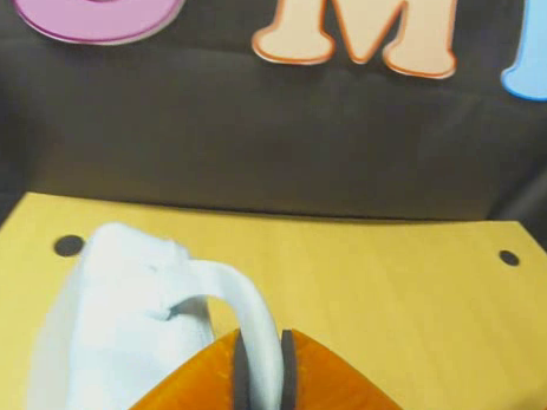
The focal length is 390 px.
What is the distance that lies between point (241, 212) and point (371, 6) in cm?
45.3

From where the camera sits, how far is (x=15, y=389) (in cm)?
31.5

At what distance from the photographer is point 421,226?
0.737 m

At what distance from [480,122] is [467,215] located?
10.32 inches

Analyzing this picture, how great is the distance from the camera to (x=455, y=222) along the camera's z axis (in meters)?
0.771

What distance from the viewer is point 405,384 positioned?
42.4cm

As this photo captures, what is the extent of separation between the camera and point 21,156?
1.791 feet

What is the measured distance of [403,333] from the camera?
49.9cm

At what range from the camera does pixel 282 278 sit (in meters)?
0.569

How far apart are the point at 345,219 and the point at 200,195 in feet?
0.932

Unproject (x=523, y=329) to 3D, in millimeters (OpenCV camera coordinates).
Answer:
(424, 250, 511)

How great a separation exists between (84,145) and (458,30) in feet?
2.117

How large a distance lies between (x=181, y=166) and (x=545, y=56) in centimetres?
72.1

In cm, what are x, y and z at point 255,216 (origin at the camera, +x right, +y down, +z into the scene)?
(-3.2, 2.5, 68.8)

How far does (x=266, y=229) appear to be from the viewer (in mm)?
660

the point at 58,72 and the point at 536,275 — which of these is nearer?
the point at 58,72

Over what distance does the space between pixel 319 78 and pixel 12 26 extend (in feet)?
1.554

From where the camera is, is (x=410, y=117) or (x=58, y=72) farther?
(x=410, y=117)

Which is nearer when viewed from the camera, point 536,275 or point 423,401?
point 423,401

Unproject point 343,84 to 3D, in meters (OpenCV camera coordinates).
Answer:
(0.106, -0.206, 0.538)

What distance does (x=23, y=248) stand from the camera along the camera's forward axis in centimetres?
50.6
